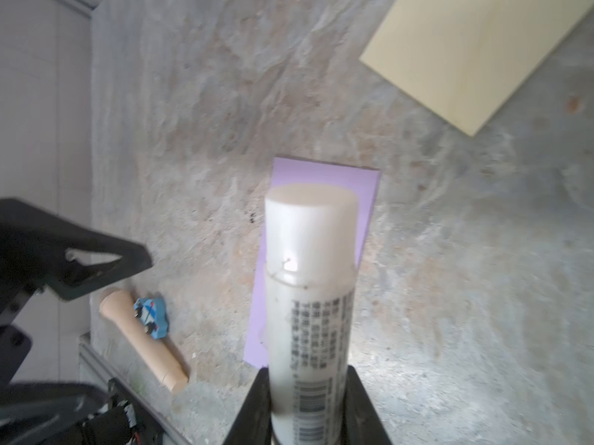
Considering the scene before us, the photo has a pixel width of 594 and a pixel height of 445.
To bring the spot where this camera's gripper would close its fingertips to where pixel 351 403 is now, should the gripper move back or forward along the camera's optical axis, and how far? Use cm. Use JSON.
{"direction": "back", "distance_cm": 2.3}

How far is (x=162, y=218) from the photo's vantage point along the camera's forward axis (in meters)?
0.407

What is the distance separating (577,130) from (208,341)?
395 millimetres

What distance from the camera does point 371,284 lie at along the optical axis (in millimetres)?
209

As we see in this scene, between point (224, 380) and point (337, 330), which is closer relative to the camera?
point (337, 330)

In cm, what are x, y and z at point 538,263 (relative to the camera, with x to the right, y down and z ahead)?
(14.9, 2.4, 15.1)

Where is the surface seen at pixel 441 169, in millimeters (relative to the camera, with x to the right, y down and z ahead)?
(105, -35, 183)

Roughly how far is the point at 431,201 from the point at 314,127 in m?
0.126

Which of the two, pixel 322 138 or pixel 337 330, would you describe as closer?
pixel 337 330

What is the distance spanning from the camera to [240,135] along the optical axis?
11.99 inches

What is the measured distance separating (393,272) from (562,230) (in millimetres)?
102

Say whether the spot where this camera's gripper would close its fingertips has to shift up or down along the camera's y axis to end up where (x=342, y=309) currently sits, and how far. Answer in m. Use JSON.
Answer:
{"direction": "up", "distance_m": 0.037}

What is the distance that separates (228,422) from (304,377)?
0.332 metres

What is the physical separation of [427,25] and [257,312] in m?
0.284

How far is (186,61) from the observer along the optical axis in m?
0.371

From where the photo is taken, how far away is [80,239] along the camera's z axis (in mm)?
134

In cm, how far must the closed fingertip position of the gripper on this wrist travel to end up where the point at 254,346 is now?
21.0

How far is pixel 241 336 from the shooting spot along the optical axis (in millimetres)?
297

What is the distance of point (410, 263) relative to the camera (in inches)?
7.59

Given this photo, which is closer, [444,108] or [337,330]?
[337,330]

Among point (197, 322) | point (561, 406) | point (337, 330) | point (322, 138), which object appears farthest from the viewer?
point (197, 322)

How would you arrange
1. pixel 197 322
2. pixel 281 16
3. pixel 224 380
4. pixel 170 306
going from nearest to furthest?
pixel 281 16 → pixel 224 380 → pixel 197 322 → pixel 170 306

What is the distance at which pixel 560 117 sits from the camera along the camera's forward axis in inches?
5.85

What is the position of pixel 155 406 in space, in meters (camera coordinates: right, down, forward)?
(-0.244, 0.297, 0.415)

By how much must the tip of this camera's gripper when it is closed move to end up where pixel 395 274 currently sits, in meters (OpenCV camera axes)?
(0.079, -0.017, 0.108)

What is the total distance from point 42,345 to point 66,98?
0.539 meters

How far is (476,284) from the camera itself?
0.551ft
